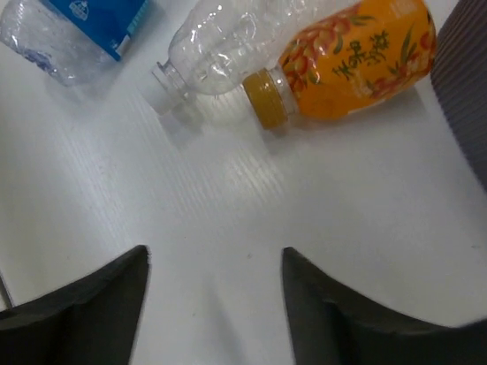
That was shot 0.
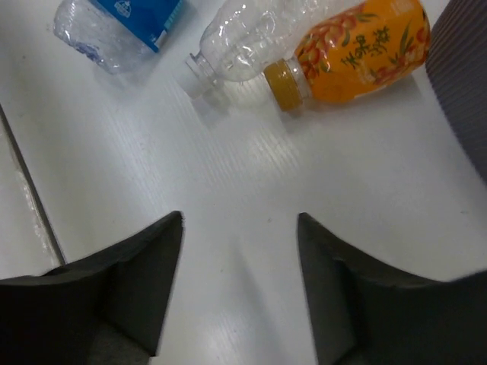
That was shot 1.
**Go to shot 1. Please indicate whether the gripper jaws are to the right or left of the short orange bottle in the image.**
left

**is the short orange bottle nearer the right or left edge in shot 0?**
right

